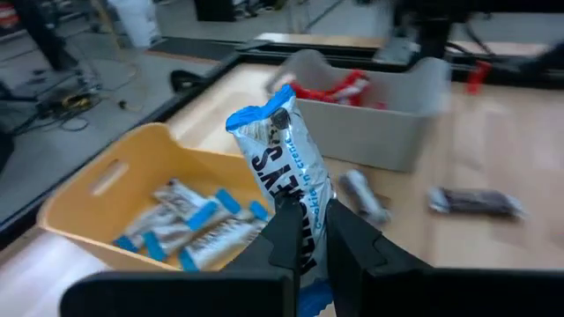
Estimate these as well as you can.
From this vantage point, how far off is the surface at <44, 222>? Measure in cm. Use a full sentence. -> The camera is separated from the surface at <44, 222> by 21.5 cm.
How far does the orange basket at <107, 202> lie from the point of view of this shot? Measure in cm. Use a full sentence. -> From the lens, the orange basket at <107, 202> is about 27.8 cm away.
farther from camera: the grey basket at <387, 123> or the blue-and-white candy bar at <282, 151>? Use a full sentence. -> Out of the grey basket at <387, 123> and the blue-and-white candy bar at <282, 151>, the one further from the camera is the grey basket.
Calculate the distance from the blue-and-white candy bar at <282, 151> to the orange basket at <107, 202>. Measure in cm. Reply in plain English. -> Straight-line distance, the blue-and-white candy bar at <282, 151> to the orange basket at <107, 202>: 25.2 cm.
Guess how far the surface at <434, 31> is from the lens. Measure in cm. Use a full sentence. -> The depth of the surface at <434, 31> is 43.6 cm.
